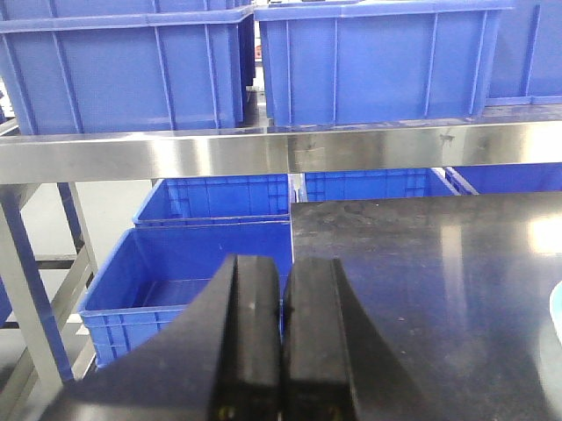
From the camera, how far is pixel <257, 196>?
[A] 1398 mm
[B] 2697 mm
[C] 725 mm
[A] 1398 mm
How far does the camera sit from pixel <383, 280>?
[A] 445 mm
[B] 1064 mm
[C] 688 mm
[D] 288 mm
[A] 445 mm
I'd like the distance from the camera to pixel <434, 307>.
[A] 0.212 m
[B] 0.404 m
[B] 0.404 m
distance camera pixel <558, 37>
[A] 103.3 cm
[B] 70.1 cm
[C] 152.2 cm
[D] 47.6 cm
[B] 70.1 cm
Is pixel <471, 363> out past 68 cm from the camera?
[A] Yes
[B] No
[B] No
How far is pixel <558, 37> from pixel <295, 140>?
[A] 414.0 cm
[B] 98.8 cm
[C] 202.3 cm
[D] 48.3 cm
[D] 48.3 cm
